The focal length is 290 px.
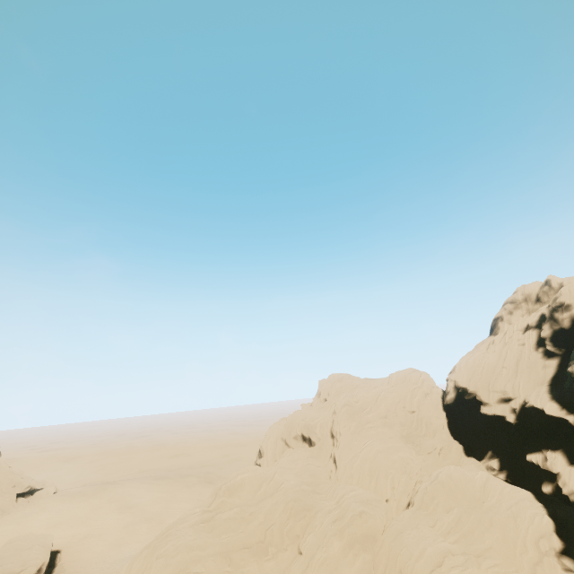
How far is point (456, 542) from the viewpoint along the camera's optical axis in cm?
3167

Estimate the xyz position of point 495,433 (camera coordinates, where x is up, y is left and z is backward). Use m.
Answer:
(-22.48, -31.97, -44.00)

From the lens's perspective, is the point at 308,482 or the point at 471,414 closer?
the point at 308,482

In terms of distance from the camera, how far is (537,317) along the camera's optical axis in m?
44.2

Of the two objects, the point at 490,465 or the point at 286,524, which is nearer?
the point at 286,524

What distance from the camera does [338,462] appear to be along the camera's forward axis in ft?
151

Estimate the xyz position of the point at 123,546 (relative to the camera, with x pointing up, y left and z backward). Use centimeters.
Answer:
(-4408, 2778, -4872)

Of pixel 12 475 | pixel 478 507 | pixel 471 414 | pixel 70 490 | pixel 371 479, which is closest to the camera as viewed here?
pixel 478 507

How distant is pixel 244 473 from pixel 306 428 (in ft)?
56.7

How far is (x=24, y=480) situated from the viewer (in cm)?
6019

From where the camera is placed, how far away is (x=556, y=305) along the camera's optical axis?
40.6 m

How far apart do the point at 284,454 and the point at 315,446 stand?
20.6 feet

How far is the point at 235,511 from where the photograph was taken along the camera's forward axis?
122 feet

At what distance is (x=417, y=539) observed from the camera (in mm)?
31562

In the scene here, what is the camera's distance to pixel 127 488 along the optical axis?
6700 centimetres

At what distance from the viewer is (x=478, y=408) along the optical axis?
4628 cm

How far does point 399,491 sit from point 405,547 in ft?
37.2

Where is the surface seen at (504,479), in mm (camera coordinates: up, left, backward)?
(-26875, -30384, -40094)

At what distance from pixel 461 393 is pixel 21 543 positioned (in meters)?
71.8

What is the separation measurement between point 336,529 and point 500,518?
1884 cm

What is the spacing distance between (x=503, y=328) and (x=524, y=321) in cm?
465

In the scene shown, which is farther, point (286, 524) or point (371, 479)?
point (371, 479)

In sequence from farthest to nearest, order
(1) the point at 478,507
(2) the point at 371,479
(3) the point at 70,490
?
(3) the point at 70,490 > (2) the point at 371,479 > (1) the point at 478,507
